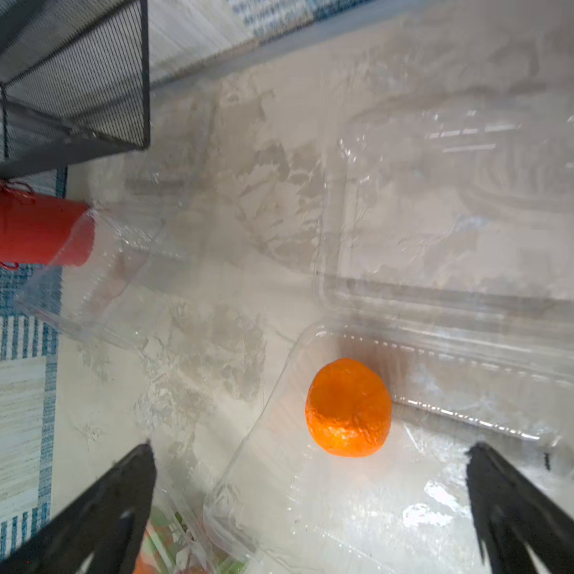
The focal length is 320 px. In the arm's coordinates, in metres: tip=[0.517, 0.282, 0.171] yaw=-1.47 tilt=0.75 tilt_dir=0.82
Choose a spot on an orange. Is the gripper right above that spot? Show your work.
Orange: at (350, 403)
Where the gripper would land: (426, 380)
Offset right in the image ≈ -0.037 m
Offset up in the image ≈ -0.010 m
Image right, in the arm's axes = (cos(yaw), sin(yaw)) = (cos(-1.47), sin(-1.47)) = (0.101, -0.995)
Image up, in the arm's axes = (-sin(yaw), cos(yaw)) = (0.995, 0.101)
Move = offset right × image right + offset up × image up = -0.037 × (0.101, -0.995) + (-0.010) × (0.995, 0.101) = (-0.014, 0.036) m
Target = tip + move = (0.517, 0.282) + (-0.014, 0.036) = (0.503, 0.318) m
Length of the move = √((-0.014)² + 0.036²) = 0.039 m
Lined up (within 0.02 m)? 0.039 ≥ 0.02, so no
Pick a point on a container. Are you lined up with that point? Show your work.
Container: at (468, 278)
Where the gripper would land: (426, 380)
Offset right in the image ≈ 0.029 m
Offset up in the image ≈ 0.064 m
Image right, in the arm's axes = (cos(yaw), sin(yaw)) = (cos(-1.47), sin(-1.47)) = (0.101, -0.995)
Image up, in the arm's axes = (-sin(yaw), cos(yaw)) = (0.995, 0.101)
Move = offset right × image right + offset up × image up = 0.029 × (0.101, -0.995) + 0.064 × (0.995, 0.101) = (0.067, -0.022) m
Target = tip + move = (0.517, 0.282) + (0.067, -0.022) = (0.584, 0.260) m
Length of the move = √(0.067² + (-0.022)²) = 0.071 m
Lined up (within 0.02 m)? 0.071 ≥ 0.02, so no
